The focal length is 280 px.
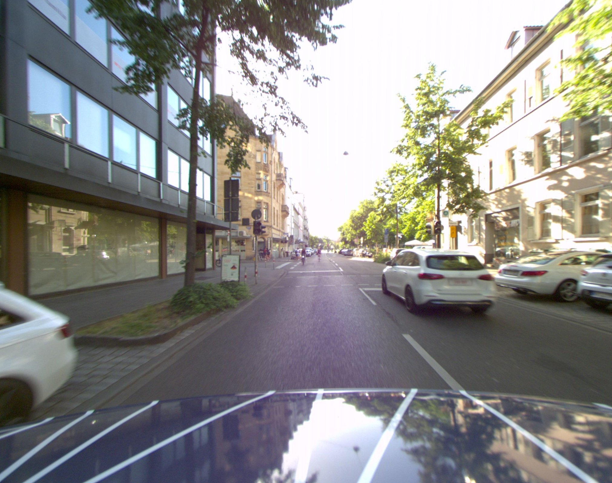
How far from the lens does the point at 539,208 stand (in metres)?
15.5

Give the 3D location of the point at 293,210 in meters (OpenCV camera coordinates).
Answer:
(-2.56, -6.79, 63.24)

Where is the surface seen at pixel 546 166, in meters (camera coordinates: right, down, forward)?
(14.98, -4.64, 16.53)

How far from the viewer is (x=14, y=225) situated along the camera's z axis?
6.97 metres

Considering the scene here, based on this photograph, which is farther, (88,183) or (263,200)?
(263,200)

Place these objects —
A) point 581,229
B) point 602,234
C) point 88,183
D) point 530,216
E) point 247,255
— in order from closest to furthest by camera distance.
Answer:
point 88,183
point 602,234
point 581,229
point 530,216
point 247,255

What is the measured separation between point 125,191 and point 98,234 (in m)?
2.04

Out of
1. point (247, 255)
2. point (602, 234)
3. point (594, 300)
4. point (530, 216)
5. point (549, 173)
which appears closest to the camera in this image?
point (594, 300)

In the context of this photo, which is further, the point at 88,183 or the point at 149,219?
the point at 149,219

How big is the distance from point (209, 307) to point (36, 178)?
14.6 feet

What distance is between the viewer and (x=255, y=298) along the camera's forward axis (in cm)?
960

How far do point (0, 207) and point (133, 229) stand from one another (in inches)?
175

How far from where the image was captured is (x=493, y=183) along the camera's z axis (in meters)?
20.7

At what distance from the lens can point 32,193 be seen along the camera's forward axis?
6.80 m

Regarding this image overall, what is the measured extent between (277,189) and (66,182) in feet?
123

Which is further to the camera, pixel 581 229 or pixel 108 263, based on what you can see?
pixel 581 229

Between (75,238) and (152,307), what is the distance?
3.47 metres

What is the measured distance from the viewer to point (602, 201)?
1166 cm

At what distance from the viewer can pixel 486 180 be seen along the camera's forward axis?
2059 cm

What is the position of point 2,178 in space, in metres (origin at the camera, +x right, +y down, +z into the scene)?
(-5.63, -1.16, 5.54)

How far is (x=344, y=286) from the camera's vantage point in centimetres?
1170

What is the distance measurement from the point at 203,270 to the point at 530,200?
67.1 ft

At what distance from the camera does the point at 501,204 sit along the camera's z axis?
18761 millimetres
